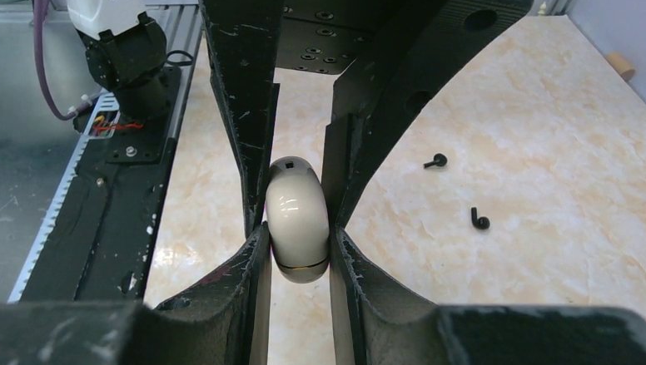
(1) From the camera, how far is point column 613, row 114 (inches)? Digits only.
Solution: 21.6
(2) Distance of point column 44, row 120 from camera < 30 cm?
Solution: no
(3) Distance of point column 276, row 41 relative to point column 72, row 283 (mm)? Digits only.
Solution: 391
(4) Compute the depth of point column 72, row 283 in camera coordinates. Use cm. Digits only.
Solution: 36.1
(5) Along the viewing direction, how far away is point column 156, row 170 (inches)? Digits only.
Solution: 18.0
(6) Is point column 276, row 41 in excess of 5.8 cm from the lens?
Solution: yes
